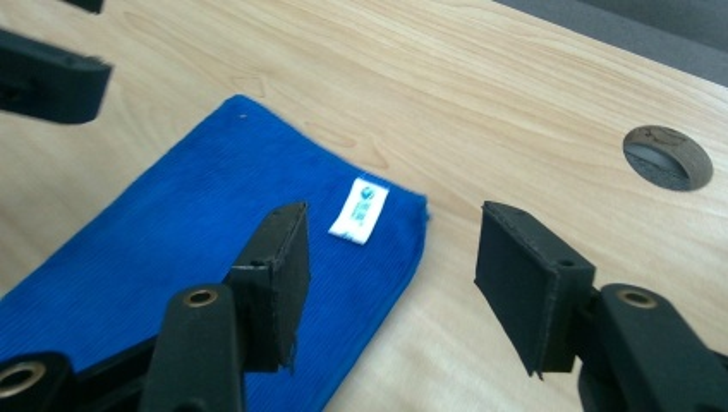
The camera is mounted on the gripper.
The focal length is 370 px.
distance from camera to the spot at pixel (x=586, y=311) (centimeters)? 6.9 centimeters
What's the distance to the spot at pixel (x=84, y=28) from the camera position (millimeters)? 287 millimeters
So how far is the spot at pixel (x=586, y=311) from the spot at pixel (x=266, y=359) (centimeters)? 6.2 centimeters
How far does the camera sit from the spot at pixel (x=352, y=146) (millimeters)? 229 millimeters
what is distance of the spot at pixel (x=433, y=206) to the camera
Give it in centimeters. 20.8 centimeters
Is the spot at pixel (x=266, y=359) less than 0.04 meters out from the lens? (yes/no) no
